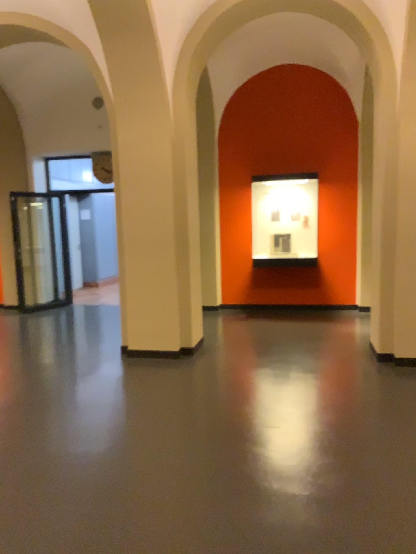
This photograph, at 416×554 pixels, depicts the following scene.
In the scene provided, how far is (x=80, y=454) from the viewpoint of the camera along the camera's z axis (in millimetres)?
2939

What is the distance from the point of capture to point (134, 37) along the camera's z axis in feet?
13.9

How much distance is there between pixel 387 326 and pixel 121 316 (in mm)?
2699

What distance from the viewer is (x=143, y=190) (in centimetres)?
475

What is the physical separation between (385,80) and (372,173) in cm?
84

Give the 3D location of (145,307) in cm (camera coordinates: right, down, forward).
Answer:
(-65, 38, 491)

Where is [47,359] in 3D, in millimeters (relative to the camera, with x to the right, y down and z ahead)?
(-1676, 930, 4906)

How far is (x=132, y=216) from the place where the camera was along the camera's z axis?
474cm

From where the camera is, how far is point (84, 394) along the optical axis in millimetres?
3959

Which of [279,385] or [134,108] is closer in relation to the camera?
[279,385]

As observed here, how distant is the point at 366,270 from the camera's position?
4703 millimetres

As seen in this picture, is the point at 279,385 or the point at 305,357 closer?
the point at 279,385

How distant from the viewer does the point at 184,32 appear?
14.6 feet

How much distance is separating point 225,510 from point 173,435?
89 centimetres

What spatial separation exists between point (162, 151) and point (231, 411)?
8.77ft

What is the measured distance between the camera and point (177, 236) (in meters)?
4.91

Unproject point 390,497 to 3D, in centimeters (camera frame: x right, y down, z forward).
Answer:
(95, 117, 241)

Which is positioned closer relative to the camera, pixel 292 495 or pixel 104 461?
pixel 292 495

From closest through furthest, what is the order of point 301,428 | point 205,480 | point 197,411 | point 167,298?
point 205,480 → point 301,428 → point 197,411 → point 167,298

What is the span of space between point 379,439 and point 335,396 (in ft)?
2.41

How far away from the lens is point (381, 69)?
168 inches

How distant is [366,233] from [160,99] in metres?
2.43

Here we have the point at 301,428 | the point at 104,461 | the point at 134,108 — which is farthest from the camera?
the point at 134,108
